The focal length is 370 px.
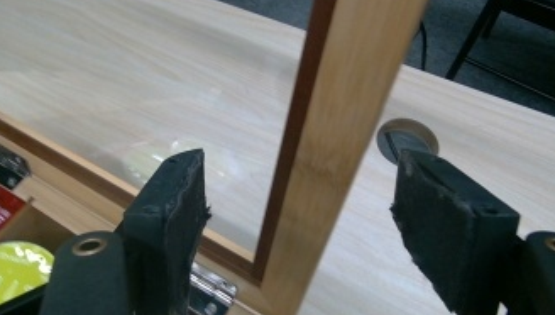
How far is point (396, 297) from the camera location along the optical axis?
0.789ft

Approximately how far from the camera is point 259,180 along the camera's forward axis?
284 millimetres

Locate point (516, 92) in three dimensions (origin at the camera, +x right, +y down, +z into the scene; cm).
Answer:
(74.9, -20.4, 115.7)

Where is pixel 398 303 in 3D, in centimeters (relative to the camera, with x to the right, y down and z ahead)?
(7.7, 9.4, 23.8)

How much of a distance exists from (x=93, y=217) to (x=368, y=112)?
0.513ft

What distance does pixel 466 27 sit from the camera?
1.319m

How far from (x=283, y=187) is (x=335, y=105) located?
0.122ft

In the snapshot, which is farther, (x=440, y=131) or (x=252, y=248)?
(x=440, y=131)

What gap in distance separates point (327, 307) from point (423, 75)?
0.746ft

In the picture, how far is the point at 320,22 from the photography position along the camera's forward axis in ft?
0.284

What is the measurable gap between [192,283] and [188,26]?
0.947ft

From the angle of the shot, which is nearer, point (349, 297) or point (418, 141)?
point (349, 297)

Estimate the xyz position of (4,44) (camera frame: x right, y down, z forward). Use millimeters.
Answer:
(-278, -115, 362)

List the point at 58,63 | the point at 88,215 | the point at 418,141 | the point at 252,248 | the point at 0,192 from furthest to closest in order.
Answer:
the point at 58,63 → the point at 418,141 → the point at 0,192 → the point at 88,215 → the point at 252,248

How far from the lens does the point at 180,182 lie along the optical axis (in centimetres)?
7.0

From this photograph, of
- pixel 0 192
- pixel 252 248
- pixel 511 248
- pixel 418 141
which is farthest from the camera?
pixel 418 141

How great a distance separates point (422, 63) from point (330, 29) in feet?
4.150

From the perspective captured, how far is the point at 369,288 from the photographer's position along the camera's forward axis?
0.243 meters

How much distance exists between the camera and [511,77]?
1199 mm

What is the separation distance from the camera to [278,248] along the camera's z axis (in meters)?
0.137

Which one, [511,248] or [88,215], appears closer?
[511,248]

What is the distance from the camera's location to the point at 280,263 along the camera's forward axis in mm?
142

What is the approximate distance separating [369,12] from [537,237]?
54 millimetres
